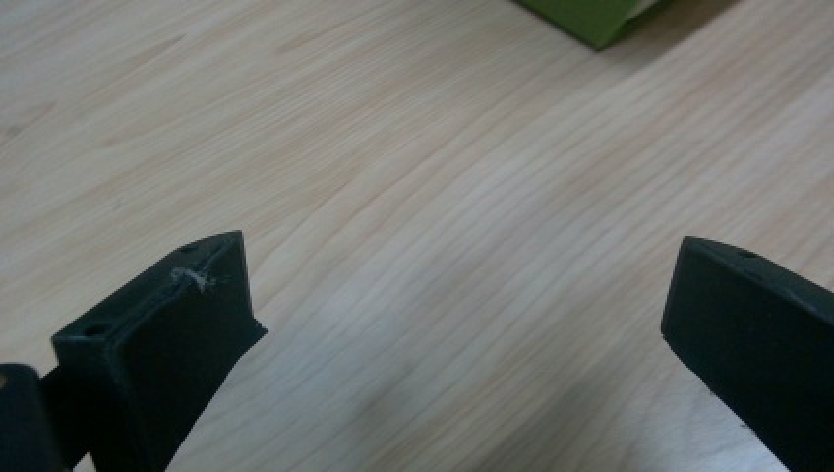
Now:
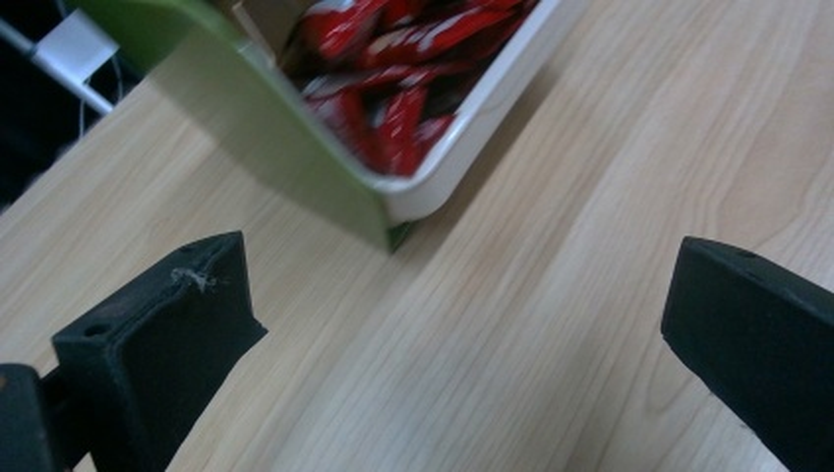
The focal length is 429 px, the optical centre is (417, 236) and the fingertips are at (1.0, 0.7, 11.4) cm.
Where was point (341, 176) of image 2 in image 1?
out of view
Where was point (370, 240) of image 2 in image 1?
[572, 34]
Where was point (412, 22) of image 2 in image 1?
out of view
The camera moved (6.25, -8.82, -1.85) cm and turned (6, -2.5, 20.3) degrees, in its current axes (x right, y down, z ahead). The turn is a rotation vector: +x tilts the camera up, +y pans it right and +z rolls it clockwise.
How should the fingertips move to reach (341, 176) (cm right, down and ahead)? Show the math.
In image 1: out of view, so can't triangulate
Depth by eye ≈ 13.7 cm
Right of the camera = (x − centre x) × depth / focal length = (341 − 417) × 13.7 / 429 = -2.4 cm
Down from the camera = (y − centre y) × depth / focal length = (176 − 236) × 13.7 / 429 = -1.9 cm
From the fingertips = (right, down, depth) − fingertips = (-2.4, -1.9, 13.7) − (1.0, 0.7, 11.4) = (-3.4, -2.6, 2.3) cm
Between the fingers? no
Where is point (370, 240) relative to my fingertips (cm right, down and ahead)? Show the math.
In image 1: (572, 34)
Lens distortion: small
With the camera's turn undone = (572, 34) rotated by (-6, 2.5, -20.3) degrees = (515, 41)
Shift in y = 41 − 240 = -199 px
Pixels from centre = 41 − 236 = -195 px
Depth = (focal length × move down − pixels from centre × move ahead) / shift = (429 × (-8.82) − (-195) × (-1.85)) / (-199) = (-3783.78 − 360.75) / (-199) = -4144.53 / (-199) = 20.8 cm
Right of the camera = (x − centre x) × depth / focal length = (370 − 417) × 20.8 / 429 = -2.3 cm
Down from the camera = (y − centre y) × depth / focal length = (240 − 236) × 20.8 / 429 = 0.2 cm
From the fingertips = (right, down, depth) − fingertips = (-2.3, 0.2, 20.8) − (1.0, 0.7, 11.4) = (-3.3, -0.5, 9.4) cm
Between the fingers? no
